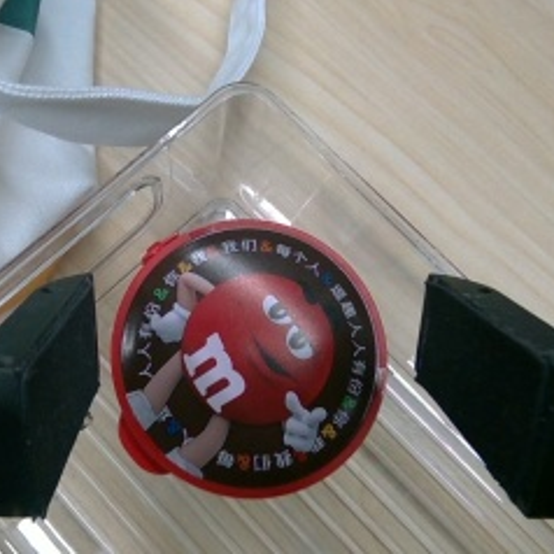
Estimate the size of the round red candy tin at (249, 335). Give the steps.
Real size ~ 5.9 cm
Edge pixels: (249, 219), (249, 496)
Apparent size = 496 - 219 = 277 px
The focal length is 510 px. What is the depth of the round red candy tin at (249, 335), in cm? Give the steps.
Distance from the camera = focal length * real size / apparent size = 510 * 5.9 / 277 = 10.9 cm
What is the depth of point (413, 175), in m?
0.222
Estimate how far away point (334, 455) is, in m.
0.111
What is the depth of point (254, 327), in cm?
11.6
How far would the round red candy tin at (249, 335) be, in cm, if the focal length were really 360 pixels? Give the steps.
Distance from the camera = focal length * real size / apparent size = 360 * 5.9 / 277 = 7.7 cm
